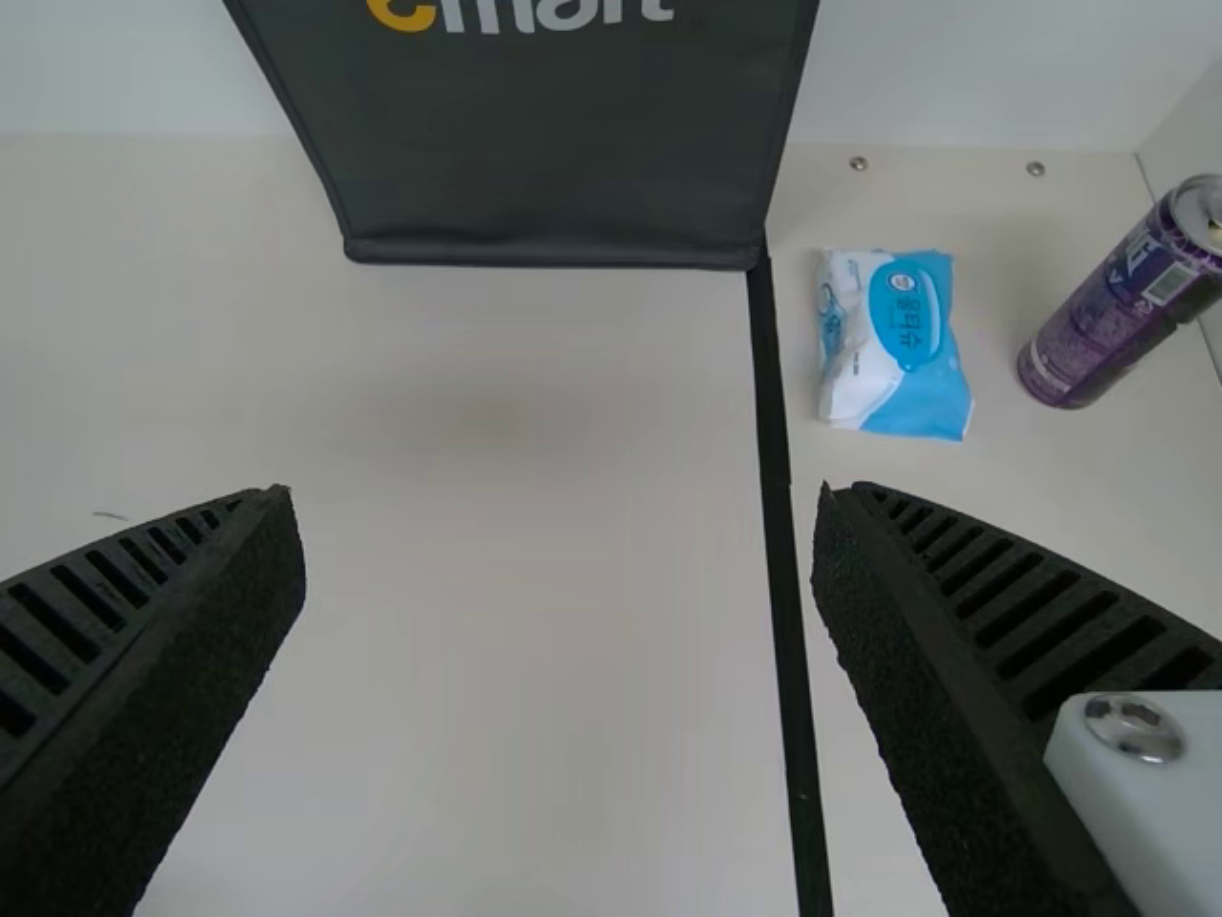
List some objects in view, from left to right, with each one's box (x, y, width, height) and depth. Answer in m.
dark gray emart bag: [225, 0, 592, 269]; 0.448 m
blue white wipes pack: [819, 250, 155, 191]; 0.451 m
purple spray can: [1018, 176, 204, 233]; 0.377 m

